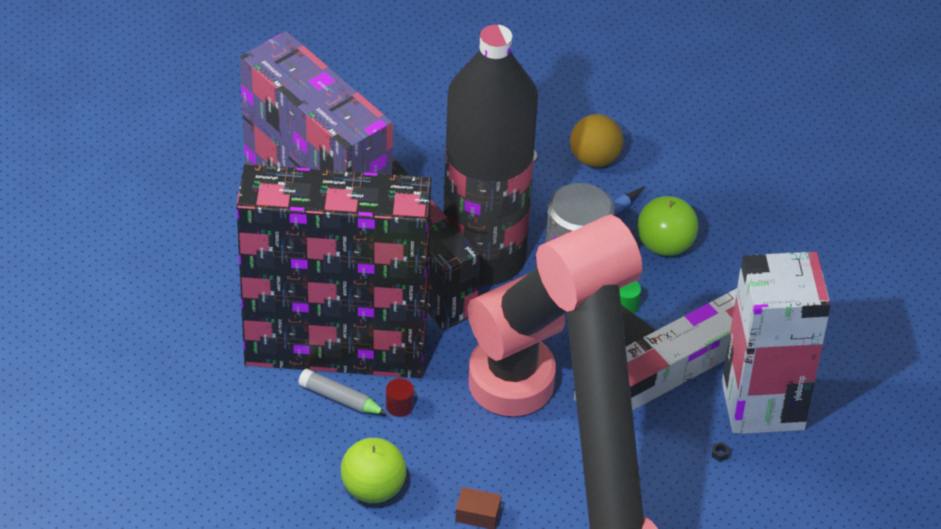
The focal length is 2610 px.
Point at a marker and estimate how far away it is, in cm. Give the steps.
Position in the image: (338, 392)
Edges: (301, 376), (385, 413)
Size in pixels = sqrt((385 - 301)^2 + (413 - 376)^2) = 92 px
Real size: about 9.3 cm
Depth = focal length * real size / size in pixels = 2610 * 9.3 / 92 = 263.8 cm
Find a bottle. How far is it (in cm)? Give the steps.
Position in the image: (491, 156)
Edges: (445, 152), (532, 158)
Size in pixels = sqrt((532 - 445)^2 + (158 - 152)^2) = 87 px
Real size: about 8.6 cm
Depth = focal length * real size / size in pixels = 2610 * 8.6 / 87 = 258.0 cm
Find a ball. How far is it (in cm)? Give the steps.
Position in the image: (596, 140)
Edges: (585, 164), (608, 117)
Size in pixels = sqrt((608 - 585)^2 + (164 - 117)^2) = 52 px
Real size: about 5.5 cm
Depth = focal length * real size / size in pixels = 2610 * 5.5 / 52 = 276.1 cm
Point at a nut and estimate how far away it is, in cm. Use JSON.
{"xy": [720, 447], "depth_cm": 254.4}
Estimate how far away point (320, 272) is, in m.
2.484
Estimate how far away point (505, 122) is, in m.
2.505
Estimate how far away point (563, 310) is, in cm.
239.1
